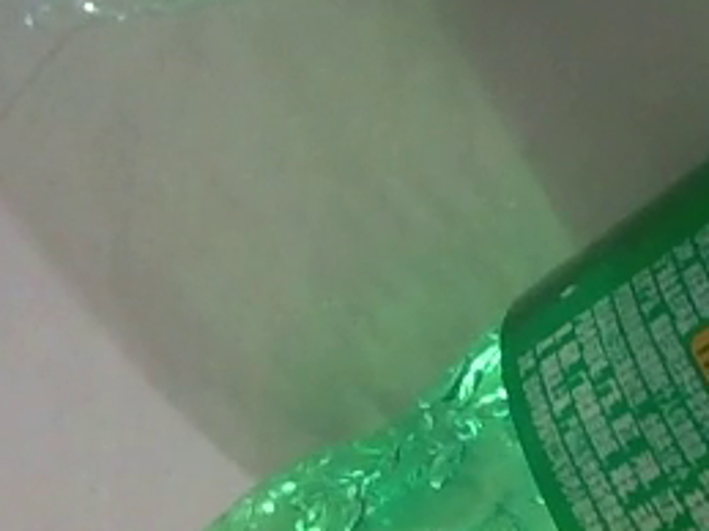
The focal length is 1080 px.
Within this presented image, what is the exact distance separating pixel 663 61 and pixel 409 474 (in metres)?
0.059

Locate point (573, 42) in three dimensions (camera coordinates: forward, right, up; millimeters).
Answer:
(131, 27, 27)

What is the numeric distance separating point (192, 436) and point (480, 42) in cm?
7.6

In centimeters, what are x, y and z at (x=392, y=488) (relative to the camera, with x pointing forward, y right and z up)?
(11.7, 0.4, -2.4)

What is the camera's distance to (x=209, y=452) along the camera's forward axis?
0.170m

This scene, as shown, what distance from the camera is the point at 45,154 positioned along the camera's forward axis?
0.153 m

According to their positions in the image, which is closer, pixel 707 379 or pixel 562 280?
pixel 707 379

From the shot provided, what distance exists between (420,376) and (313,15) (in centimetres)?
5.2

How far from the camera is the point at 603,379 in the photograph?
0.327 ft

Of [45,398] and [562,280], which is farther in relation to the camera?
[45,398]

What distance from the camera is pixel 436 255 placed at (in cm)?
14.8

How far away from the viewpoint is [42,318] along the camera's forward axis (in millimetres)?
165

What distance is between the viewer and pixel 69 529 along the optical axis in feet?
0.598

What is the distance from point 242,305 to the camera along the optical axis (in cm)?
15.7

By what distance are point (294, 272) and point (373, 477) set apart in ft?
0.133

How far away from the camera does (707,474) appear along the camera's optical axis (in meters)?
0.091

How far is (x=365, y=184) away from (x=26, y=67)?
45mm

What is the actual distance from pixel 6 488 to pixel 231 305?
0.177 ft

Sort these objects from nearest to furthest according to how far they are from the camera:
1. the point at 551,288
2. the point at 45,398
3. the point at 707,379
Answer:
the point at 707,379 < the point at 551,288 < the point at 45,398

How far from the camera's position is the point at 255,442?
0.549ft

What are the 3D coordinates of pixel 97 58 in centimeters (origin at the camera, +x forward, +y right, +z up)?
(14.5, -3.1, 2.6)

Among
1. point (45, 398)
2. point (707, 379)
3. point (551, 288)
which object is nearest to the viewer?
point (707, 379)
